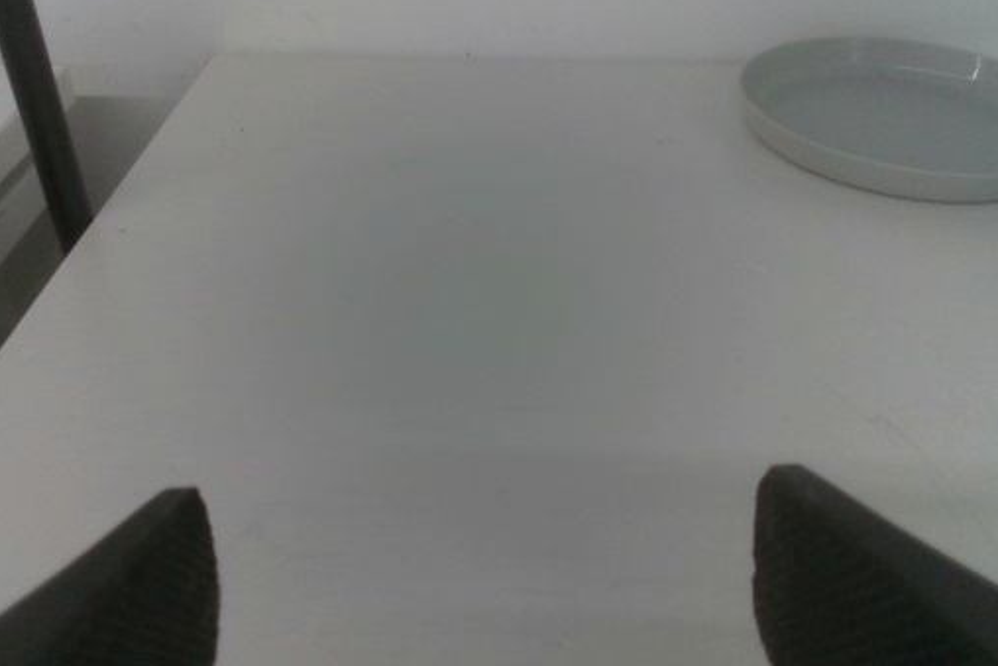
The dark pole is located 366 millimeters from the end effector's fingertips.
